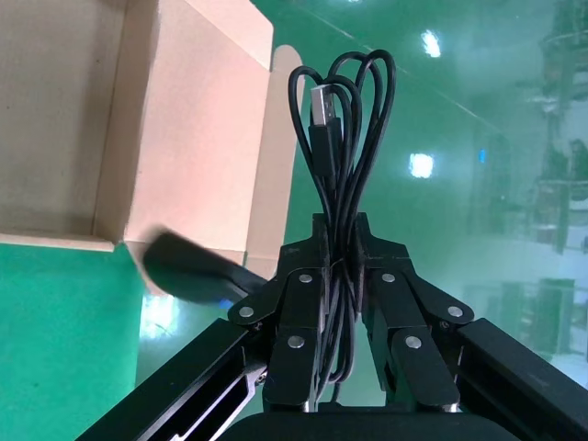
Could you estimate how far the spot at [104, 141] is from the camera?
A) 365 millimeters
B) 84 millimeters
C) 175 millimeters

A

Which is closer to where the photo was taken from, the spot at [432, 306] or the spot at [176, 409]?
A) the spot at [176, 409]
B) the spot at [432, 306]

A

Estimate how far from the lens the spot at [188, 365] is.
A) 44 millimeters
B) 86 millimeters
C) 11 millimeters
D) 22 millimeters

B

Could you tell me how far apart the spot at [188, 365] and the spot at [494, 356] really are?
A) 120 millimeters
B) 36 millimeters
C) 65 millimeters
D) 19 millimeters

C

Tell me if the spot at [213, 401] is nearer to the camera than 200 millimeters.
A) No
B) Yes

B

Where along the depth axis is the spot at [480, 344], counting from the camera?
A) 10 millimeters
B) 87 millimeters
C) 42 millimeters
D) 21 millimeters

B

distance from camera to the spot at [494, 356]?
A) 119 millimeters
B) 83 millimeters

B

